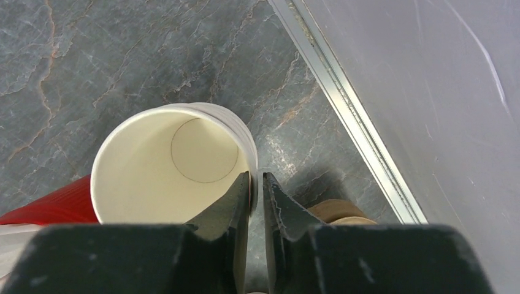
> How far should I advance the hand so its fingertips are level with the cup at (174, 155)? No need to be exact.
The along-axis distance from the fingertips to the cup at (174, 155) works out to 4 cm.
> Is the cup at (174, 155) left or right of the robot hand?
Measured against the claw, the cup at (174, 155) lies left.
